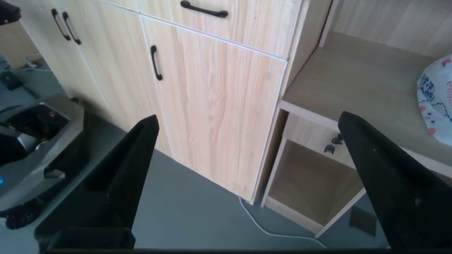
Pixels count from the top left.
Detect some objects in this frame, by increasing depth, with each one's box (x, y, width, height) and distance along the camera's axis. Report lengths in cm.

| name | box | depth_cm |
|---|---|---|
| light wood cabinet | [139, 0, 163, 59] | 47.7 |
| white printed plastic bag | [417, 54, 35, 92] | 54.5 |
| light wood cabinet | [142, 17, 143, 183] | 68.3 |
| light wood cabinet | [262, 0, 190, 237] | 69.8 |
| light wood cabinet | [58, 0, 113, 156] | 78.2 |
| light wood cabinet | [11, 0, 101, 121] | 92.7 |
| light wood cabinet | [0, 22, 41, 46] | 155.6 |

